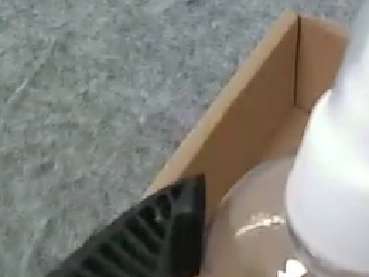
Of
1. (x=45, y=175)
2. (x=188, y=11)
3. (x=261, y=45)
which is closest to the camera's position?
(x=261, y=45)

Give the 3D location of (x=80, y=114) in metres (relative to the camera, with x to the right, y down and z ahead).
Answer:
(-0.038, -0.009, 0.242)

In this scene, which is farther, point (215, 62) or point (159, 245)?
point (215, 62)

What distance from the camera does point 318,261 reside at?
11.3 cm

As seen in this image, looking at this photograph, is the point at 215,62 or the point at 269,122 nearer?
the point at 269,122

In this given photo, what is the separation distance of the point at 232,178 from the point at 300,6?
0.09 metres

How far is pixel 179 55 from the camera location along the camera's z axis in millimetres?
251

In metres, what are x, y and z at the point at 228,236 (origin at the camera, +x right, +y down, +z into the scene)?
(0.008, 0.018, 0.119)

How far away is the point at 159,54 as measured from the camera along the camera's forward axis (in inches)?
9.90

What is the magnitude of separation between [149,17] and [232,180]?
3.46 inches

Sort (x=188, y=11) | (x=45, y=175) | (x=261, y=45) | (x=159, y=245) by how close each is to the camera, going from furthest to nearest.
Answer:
1. (x=188, y=11)
2. (x=45, y=175)
3. (x=261, y=45)
4. (x=159, y=245)

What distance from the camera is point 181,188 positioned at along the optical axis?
0.12 metres

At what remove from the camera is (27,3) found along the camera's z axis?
0.27 m

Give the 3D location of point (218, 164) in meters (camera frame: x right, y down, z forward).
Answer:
(0.010, 0.008, 0.190)

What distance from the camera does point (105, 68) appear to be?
0.25 m

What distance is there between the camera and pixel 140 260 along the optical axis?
4.18 inches

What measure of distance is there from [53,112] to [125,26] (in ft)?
0.15

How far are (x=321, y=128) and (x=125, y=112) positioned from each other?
0.15m

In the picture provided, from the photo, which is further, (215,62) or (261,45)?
(215,62)

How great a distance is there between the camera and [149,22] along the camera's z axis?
25.9cm

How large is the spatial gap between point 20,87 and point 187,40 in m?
0.06

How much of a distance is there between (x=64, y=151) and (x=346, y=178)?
15.1 cm

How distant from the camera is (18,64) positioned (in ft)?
0.83
